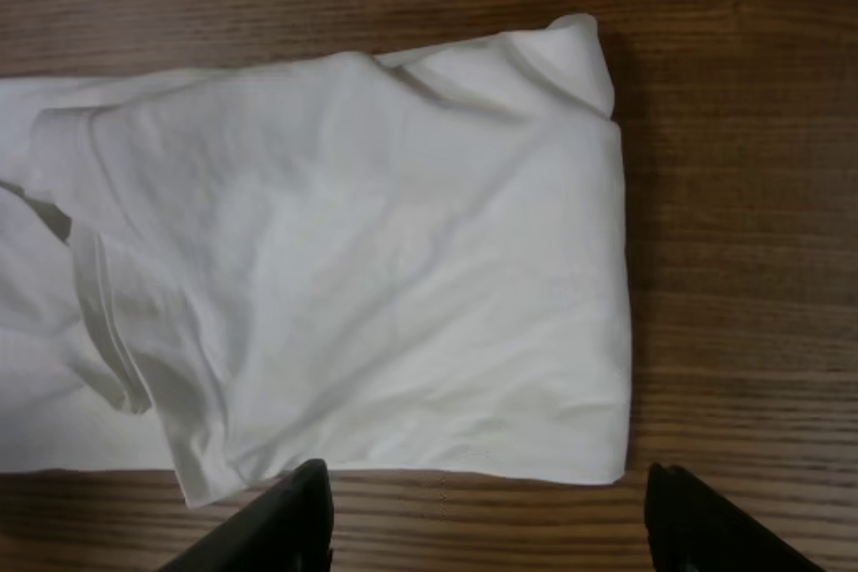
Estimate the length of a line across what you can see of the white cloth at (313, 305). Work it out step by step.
Actual size ≈ 17.0 cm
Edges: (285, 64), (333, 466)
Size in the image = sqrt((333 - 285)^2 + (466 - 64)^2) = 405 px
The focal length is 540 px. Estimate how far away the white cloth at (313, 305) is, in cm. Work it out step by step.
Depth = focal length * actual size / size in the image = 540 * 17.0 / 405 = 22.7 cm
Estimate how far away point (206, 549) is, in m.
0.06
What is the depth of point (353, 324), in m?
0.22
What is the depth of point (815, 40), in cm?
18.5
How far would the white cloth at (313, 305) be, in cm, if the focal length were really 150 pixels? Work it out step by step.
Depth = focal length * actual size / size in the image = 150 * 17.0 / 405 = 6.3 cm
